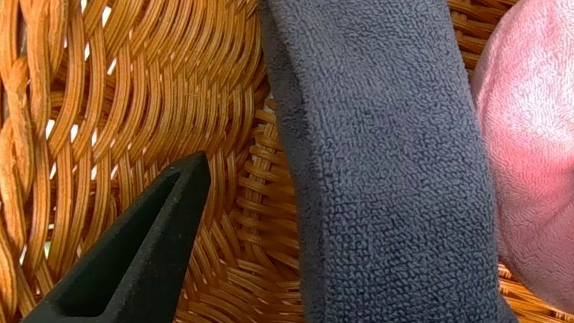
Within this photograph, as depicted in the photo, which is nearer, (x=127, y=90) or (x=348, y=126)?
(x=348, y=126)

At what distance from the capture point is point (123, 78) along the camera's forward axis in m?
0.119

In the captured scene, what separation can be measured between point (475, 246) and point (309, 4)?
0.064 meters

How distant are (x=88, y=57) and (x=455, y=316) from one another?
0.305ft

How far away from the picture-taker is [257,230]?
6.67 inches

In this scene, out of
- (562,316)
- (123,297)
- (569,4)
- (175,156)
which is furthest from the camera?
(562,316)

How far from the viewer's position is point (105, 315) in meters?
0.081

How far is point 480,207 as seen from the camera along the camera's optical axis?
0.099m

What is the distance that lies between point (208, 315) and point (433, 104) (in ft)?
0.284

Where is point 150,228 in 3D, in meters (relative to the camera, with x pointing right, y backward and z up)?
(-0.026, -0.100, -0.013)

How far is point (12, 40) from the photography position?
0.320 ft

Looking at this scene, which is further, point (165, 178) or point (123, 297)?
point (165, 178)

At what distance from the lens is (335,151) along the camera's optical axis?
99 mm

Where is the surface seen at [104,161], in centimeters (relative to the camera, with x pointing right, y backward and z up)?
(-4.0, -11.7, 0.0)

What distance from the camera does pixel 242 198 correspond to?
6.60 inches

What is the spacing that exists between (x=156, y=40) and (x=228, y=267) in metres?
0.072

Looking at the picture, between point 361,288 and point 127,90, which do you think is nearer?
point 361,288

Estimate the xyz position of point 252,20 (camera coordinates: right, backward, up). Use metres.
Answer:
(-0.010, -0.161, 0.044)

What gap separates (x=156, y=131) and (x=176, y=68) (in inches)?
0.71

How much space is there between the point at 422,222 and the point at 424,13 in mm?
48

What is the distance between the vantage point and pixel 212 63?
0.494 feet

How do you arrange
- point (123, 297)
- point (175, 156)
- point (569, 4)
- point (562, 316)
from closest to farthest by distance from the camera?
point (123, 297), point (569, 4), point (175, 156), point (562, 316)

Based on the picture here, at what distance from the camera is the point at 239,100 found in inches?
6.35
